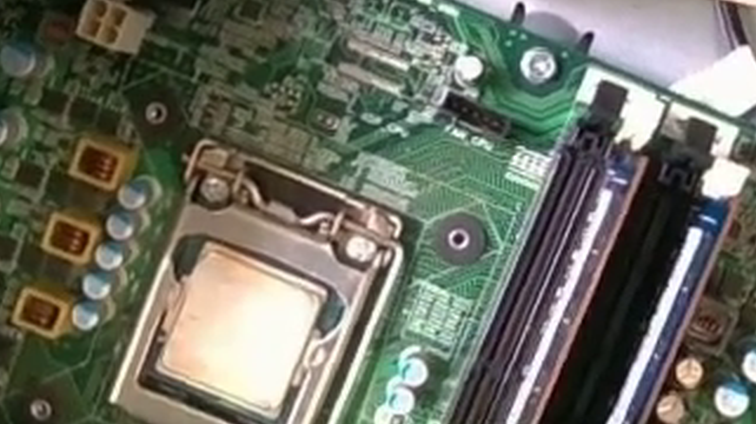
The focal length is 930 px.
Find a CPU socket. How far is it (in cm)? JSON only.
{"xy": [269, 293], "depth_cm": 21.0}
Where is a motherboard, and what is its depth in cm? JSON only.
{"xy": [201, 227], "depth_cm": 21.0}
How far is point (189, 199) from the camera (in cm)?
21.0
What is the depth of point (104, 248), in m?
0.208
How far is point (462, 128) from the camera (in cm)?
21.0
